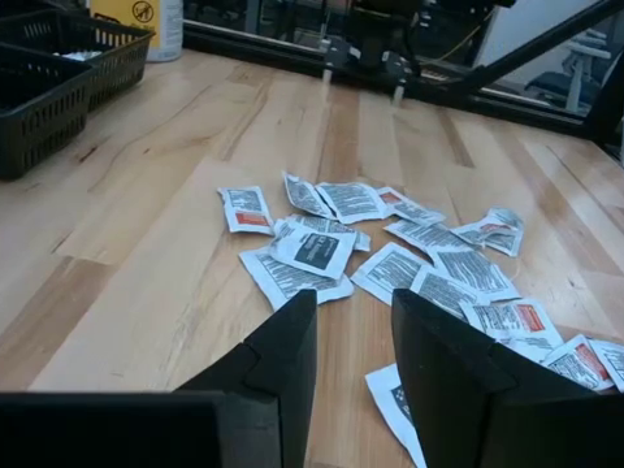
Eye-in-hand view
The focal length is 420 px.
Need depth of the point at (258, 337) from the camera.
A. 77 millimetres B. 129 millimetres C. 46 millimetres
A. 77 millimetres
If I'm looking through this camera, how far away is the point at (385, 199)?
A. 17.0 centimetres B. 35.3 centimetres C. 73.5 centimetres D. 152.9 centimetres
B. 35.3 centimetres
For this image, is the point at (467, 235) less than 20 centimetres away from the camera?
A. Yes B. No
B. No
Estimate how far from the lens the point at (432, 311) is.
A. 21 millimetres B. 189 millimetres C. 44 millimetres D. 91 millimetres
D. 91 millimetres
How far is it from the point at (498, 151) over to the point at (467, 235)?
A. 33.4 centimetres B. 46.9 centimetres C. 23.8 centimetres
C. 23.8 centimetres
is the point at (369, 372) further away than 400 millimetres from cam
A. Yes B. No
B. No
